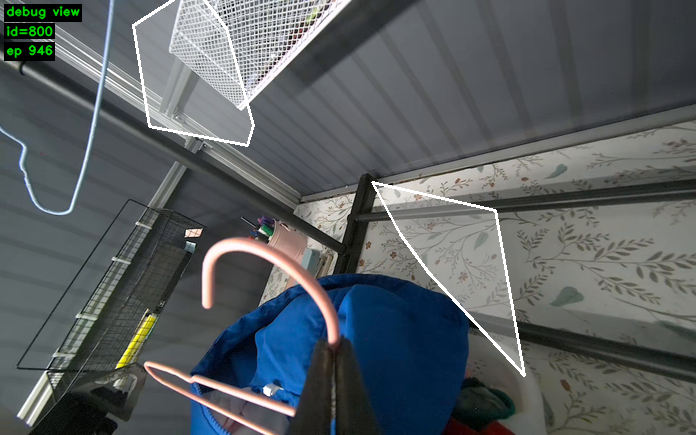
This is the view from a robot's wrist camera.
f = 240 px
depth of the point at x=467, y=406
8.9 inches
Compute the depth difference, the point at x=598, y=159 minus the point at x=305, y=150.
-13.3 inches
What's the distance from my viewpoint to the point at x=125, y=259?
23.4 inches
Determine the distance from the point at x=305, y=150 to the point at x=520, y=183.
18.9 inches
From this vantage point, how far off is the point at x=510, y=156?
16.5 inches
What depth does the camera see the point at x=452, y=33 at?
12.5 inches
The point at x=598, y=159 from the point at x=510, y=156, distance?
4.4 inches
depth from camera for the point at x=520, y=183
15.0 inches
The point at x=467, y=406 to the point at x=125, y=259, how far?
29.0 inches
